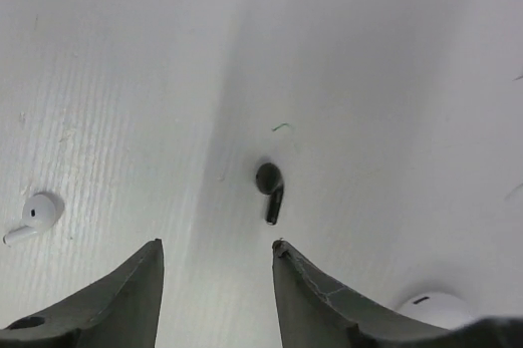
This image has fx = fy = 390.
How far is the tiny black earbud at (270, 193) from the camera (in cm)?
19.5
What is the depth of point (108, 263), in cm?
20.4
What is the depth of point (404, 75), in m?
0.192
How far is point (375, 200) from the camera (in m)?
0.207
